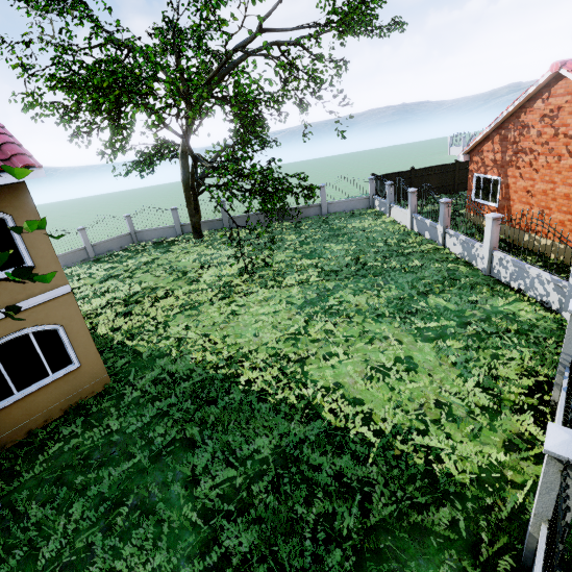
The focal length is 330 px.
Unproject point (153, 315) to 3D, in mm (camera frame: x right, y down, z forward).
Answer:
(-5641, 1233, 13980)

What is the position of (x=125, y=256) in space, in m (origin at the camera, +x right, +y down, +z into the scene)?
(-11.53, -2.10, 23.40)

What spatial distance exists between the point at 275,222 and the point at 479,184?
13.6 meters

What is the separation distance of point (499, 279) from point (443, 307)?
10.1 ft

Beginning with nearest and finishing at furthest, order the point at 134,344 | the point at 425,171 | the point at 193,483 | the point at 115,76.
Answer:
the point at 193,483 < the point at 134,344 < the point at 115,76 < the point at 425,171

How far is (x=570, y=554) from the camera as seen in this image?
5210 mm

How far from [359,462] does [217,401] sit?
3.87 meters

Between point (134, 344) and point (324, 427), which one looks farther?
point (134, 344)

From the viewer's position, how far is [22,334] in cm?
810

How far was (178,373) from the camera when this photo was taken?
1004 centimetres

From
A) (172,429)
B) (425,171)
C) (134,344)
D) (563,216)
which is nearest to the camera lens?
(172,429)

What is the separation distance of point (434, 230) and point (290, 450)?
532 inches

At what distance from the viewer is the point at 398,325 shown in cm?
1097

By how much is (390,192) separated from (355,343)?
14316 mm

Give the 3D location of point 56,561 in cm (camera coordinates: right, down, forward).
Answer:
(-401, 480, 578)

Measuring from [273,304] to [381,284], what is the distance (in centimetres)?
449

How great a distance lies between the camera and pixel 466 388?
26.8ft

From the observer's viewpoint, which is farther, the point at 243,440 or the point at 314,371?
the point at 314,371

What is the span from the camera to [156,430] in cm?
798

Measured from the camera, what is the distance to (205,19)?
18803 millimetres

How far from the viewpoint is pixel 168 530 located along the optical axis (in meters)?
5.94

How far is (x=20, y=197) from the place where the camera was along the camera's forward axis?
24.8ft

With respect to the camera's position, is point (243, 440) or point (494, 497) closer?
point (494, 497)
